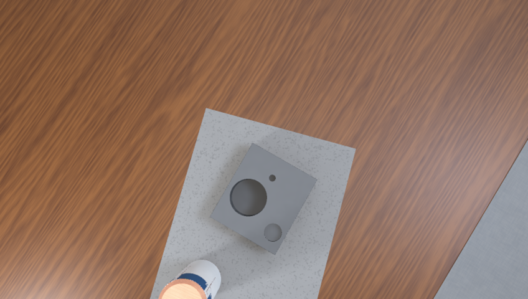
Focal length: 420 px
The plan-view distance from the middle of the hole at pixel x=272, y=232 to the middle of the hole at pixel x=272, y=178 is 2.8 in.
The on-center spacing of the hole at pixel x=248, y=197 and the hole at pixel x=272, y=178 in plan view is 1.6 in.
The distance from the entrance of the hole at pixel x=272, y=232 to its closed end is 0.2 in.
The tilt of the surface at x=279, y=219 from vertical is 90 degrees.
